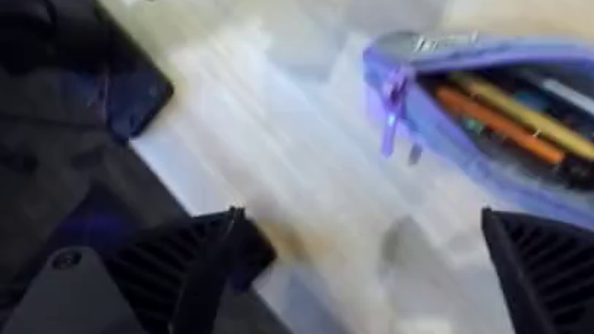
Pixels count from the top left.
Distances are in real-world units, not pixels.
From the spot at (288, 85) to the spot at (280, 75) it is 12 millimeters.
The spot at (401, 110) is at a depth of 332 millimeters.
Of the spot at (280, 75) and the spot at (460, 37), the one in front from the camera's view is the spot at (460, 37).
